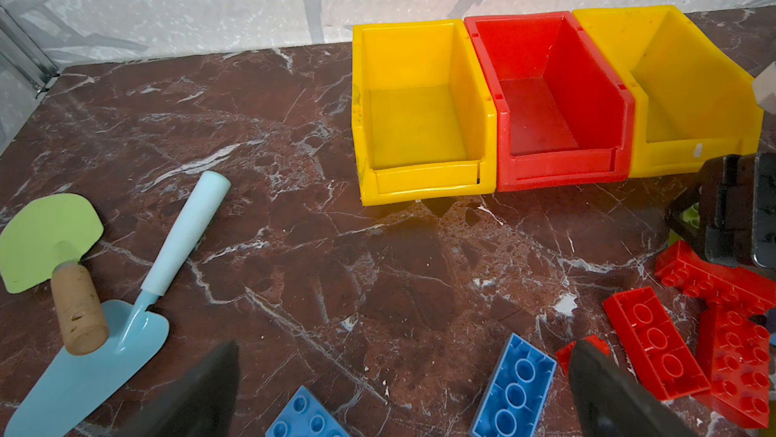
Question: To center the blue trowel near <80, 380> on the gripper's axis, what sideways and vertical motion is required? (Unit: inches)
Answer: Left: 8.4 in / down: 5.1 in

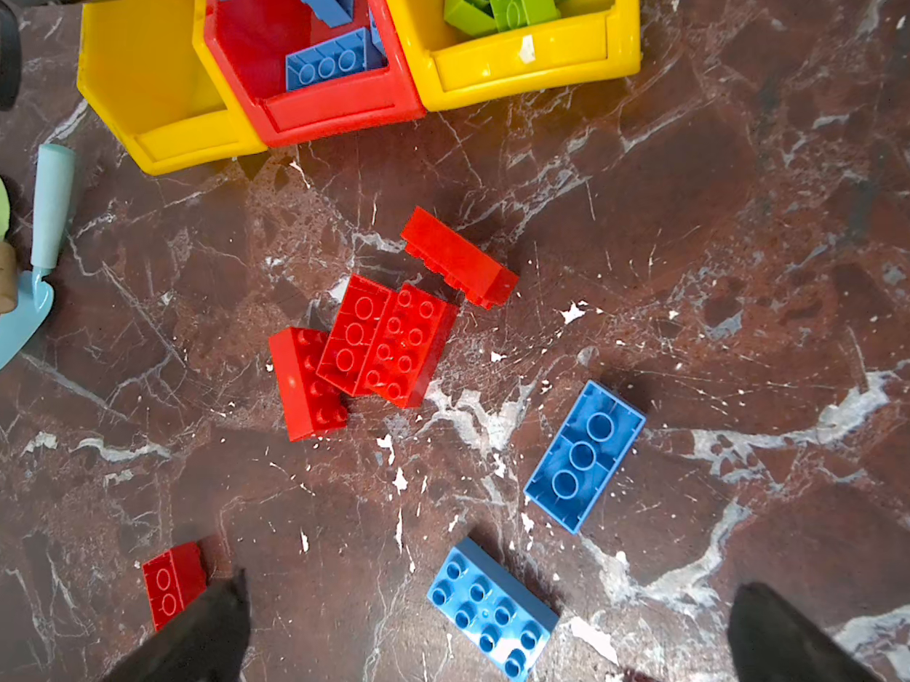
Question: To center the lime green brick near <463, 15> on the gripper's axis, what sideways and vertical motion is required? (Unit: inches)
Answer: Left: 0.5 in / up: 4.3 in

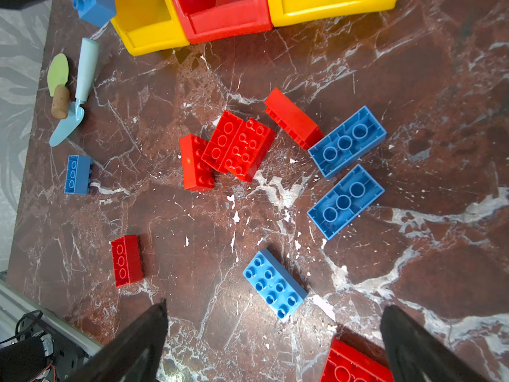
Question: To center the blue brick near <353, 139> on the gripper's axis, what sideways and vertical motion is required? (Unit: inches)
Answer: Right: 3.0 in / up: 1.4 in

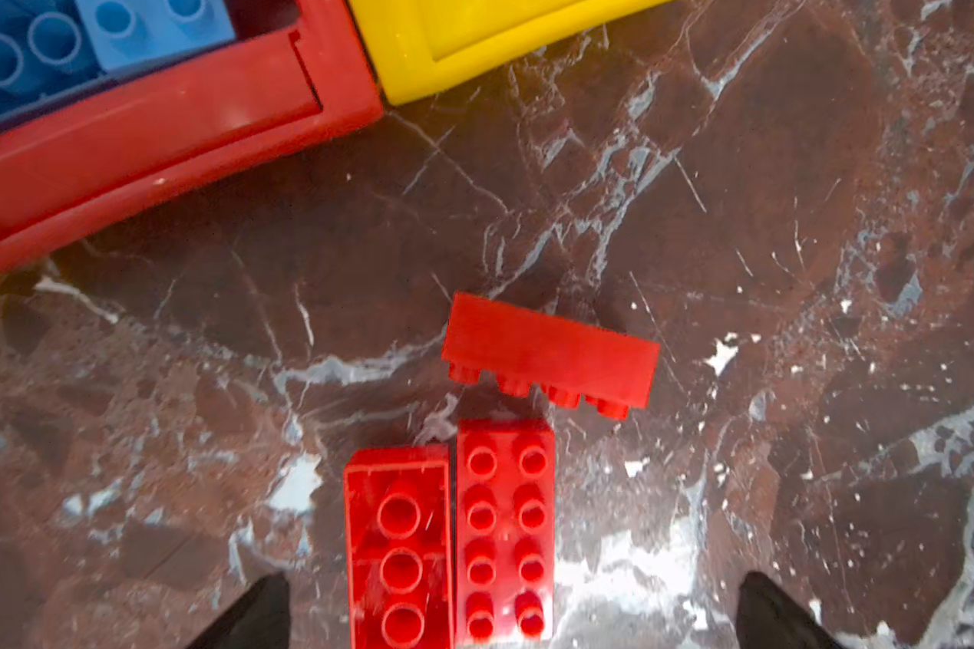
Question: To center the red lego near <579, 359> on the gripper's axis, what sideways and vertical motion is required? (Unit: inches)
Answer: Right: 0.8 in / up: 0.2 in

